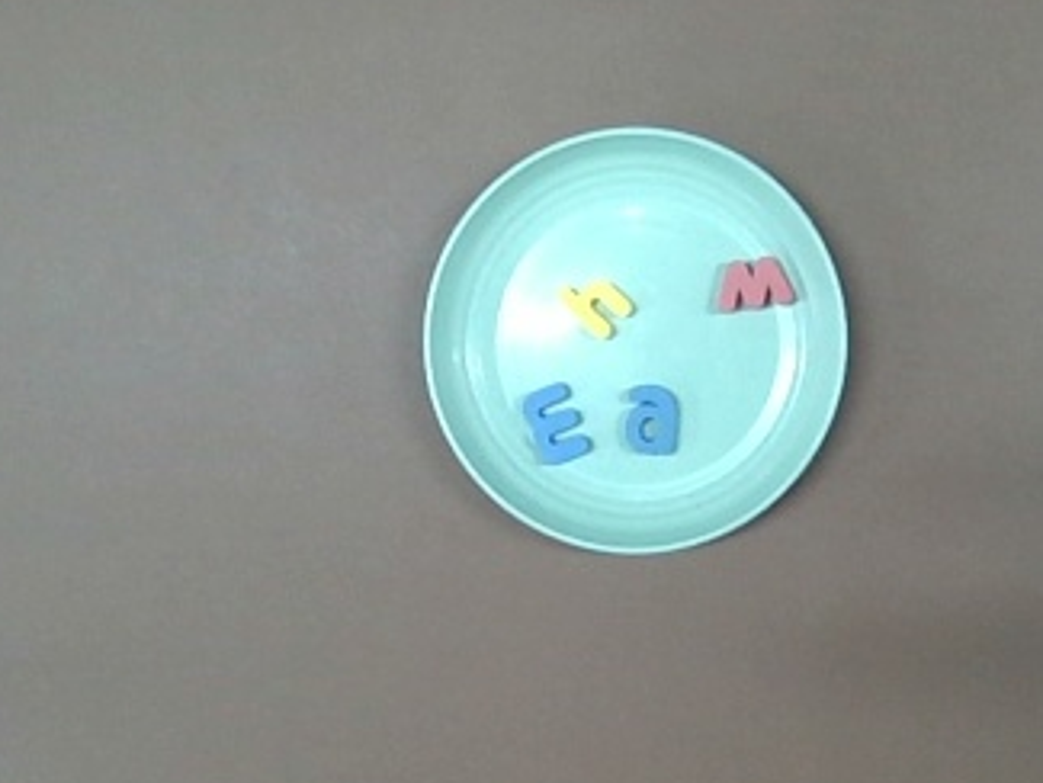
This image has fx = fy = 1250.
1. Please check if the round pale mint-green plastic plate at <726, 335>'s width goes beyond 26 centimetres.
no
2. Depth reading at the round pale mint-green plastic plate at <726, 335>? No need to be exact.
approximately 60 centimetres
